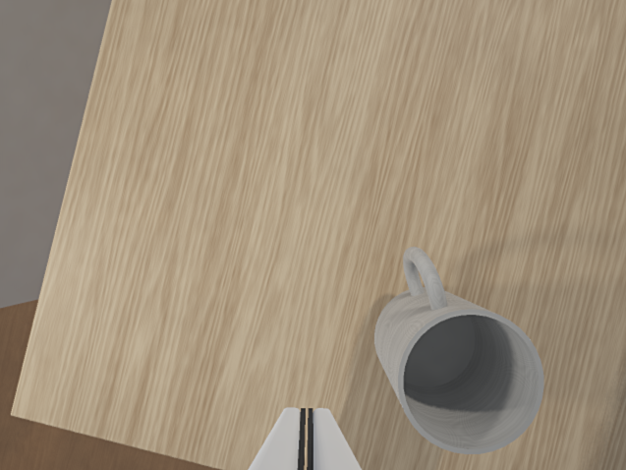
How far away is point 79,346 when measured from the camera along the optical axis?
31.8cm

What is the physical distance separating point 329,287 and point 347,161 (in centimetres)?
10.1

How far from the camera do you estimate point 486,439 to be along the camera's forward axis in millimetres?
228

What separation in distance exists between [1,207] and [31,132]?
0.111 m

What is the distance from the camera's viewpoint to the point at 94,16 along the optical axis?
612 millimetres

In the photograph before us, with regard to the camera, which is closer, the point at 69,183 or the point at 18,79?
the point at 69,183

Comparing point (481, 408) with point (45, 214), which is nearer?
point (481, 408)

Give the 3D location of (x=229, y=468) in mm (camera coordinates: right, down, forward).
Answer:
(-67, 187, 316)

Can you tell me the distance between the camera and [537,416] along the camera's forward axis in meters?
0.313

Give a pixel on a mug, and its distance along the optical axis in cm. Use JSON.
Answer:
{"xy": [457, 365], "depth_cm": 30.9}

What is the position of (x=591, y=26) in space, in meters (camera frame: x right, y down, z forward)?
(0.219, -0.164, 0.311)

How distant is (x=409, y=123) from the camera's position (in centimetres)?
31.4

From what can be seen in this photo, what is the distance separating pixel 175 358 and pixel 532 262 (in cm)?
29.4

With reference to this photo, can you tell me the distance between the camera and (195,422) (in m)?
0.317

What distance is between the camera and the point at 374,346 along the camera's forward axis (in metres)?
0.314

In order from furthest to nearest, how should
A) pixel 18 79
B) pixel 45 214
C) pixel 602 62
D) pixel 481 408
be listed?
1. pixel 45 214
2. pixel 18 79
3. pixel 602 62
4. pixel 481 408

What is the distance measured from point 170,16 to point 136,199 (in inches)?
5.86

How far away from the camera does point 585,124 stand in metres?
0.312
